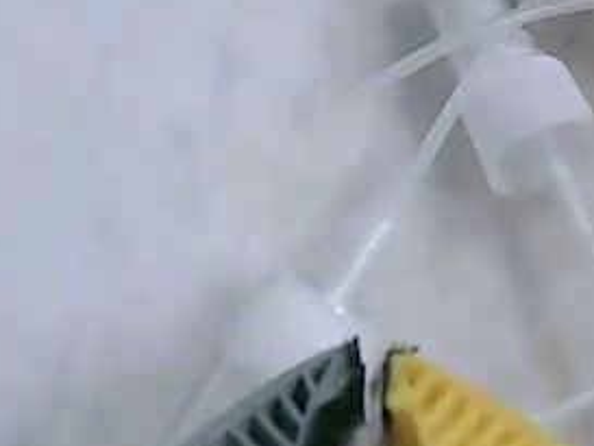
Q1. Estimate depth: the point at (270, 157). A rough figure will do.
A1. 202 mm

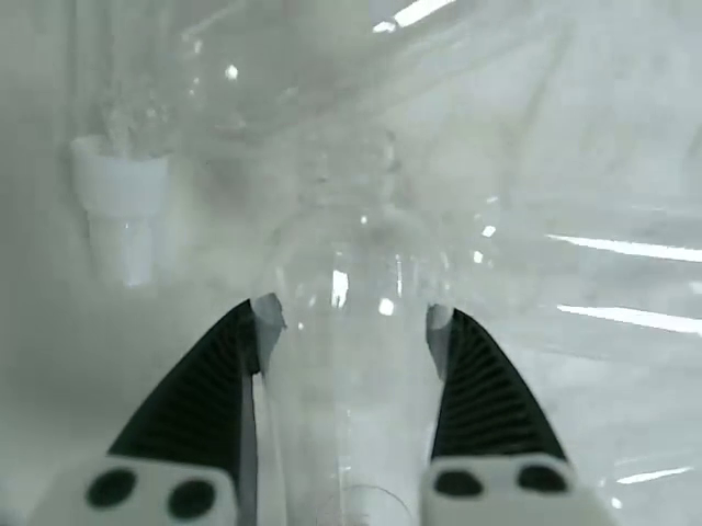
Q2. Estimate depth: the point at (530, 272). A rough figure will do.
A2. 153 mm

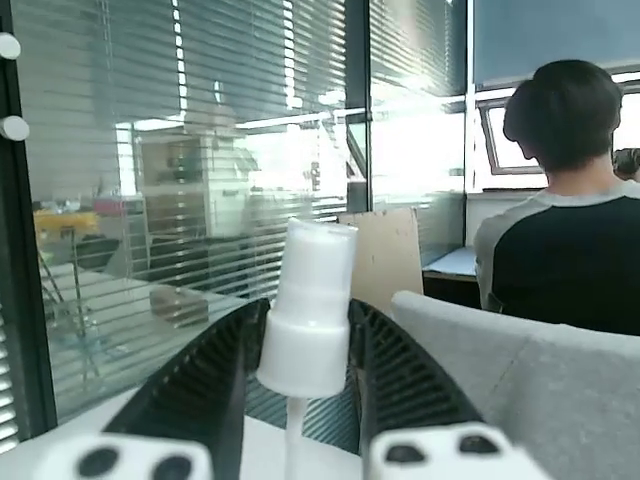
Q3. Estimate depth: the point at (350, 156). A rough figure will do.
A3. 1461 mm

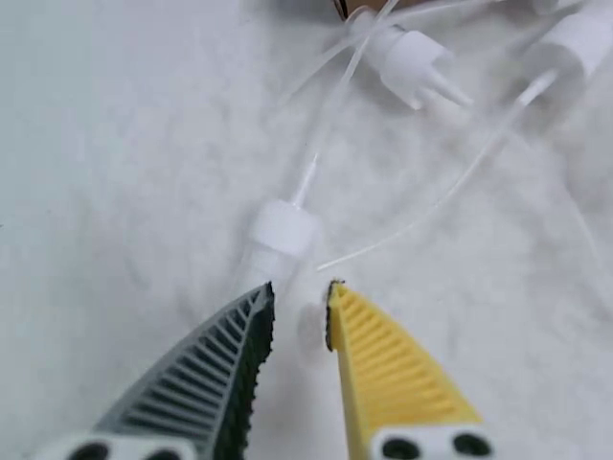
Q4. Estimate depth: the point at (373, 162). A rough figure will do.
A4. 160 mm

